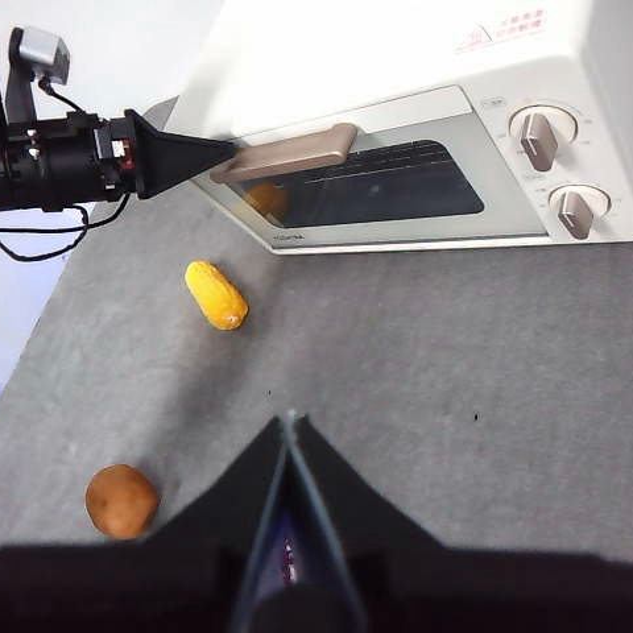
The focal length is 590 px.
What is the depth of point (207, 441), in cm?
61.5
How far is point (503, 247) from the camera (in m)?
0.51
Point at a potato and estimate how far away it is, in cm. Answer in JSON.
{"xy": [120, 500], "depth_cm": 58.5}
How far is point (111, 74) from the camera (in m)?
1.03
